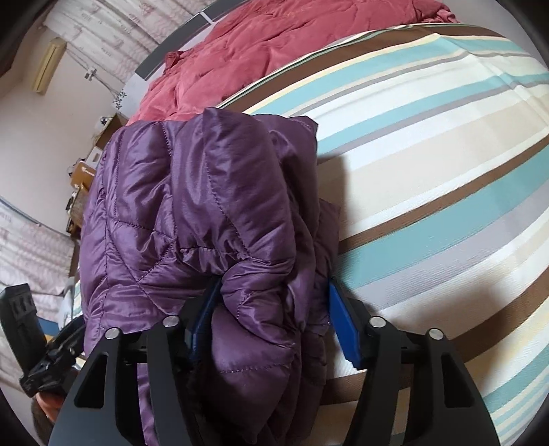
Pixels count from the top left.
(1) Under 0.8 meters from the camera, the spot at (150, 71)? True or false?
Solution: False
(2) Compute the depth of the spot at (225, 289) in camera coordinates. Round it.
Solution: 9 centimeters
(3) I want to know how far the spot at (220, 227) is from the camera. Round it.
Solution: 9 centimeters
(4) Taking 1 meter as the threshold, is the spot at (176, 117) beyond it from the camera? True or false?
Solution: False
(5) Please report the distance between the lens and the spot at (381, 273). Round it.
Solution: 11 centimeters
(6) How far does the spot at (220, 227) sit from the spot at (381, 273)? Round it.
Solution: 9 centimeters
